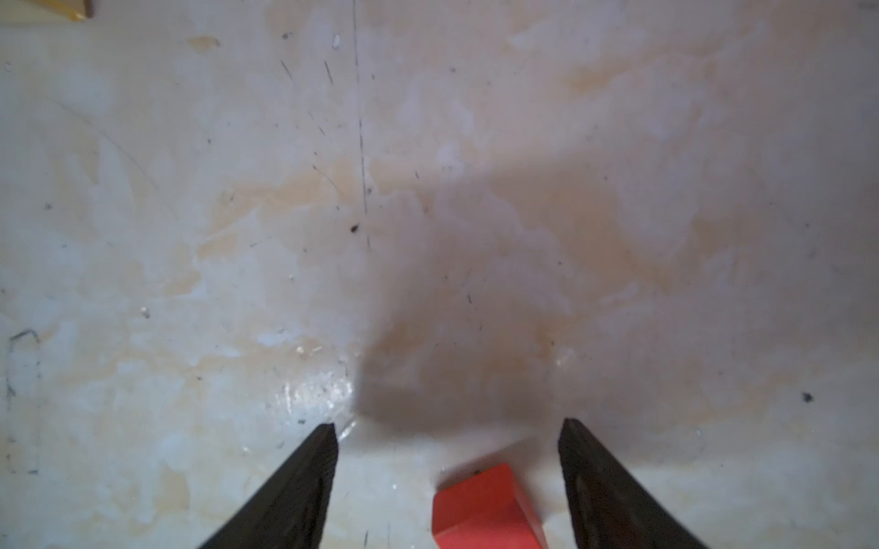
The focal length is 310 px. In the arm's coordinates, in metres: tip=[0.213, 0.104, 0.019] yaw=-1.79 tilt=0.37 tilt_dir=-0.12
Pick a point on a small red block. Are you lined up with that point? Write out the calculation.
Small red block: pixel (486, 508)
Going straight down, the gripper lands at: (446, 418)
Error right in the picture: about 0.013 m
Error up in the picture: about -0.023 m
Picture right, in the arm's axes = (cos(yaw), sin(yaw)) = (cos(-1.79), sin(-1.79)) = (-0.217, -0.976)
Picture up, in the arm's axes = (-sin(yaw), cos(yaw)) = (0.976, -0.217)
Move = error right * picture right + error up * picture up = 0.013 * (-0.217, -0.976) + (-0.023) * (0.976, -0.217) = (-0.025, -0.008) m
Goal = tip + move = (0.213, 0.104) + (-0.025, -0.008) = (0.188, 0.096) m
Length of the move = sqrt((-0.025)^2 + (-0.008)^2) = 0.026 m
Lined up (within 0.02 m)? 0.026 >= 0.02, so no
